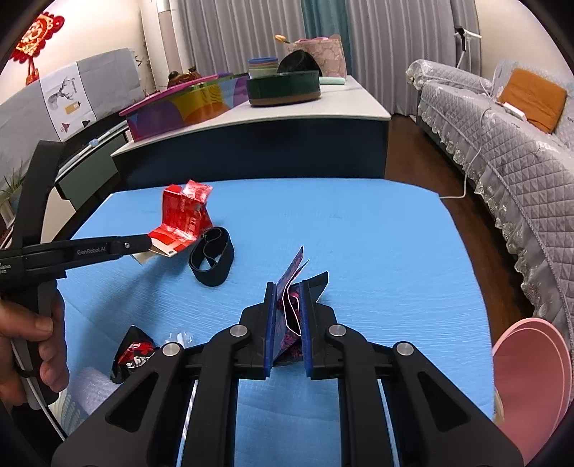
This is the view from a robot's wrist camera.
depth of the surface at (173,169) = 15 inches
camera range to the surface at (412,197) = 11 inches
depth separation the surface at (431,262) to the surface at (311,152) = 5 inches
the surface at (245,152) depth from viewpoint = 13 inches
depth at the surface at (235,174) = 14 inches
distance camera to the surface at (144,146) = 14 inches
